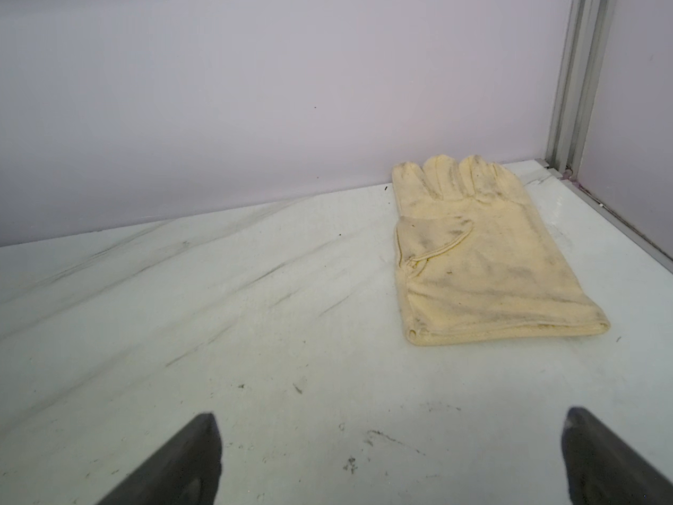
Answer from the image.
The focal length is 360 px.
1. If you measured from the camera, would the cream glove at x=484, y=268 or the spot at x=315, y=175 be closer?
cream glove at x=484, y=268
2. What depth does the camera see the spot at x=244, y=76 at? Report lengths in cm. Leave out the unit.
36.9
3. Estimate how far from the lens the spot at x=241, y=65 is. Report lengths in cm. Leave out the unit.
36.3
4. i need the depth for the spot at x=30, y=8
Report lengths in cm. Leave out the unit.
33.3
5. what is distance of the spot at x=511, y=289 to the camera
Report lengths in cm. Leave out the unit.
24.6
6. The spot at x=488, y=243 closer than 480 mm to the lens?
Yep.
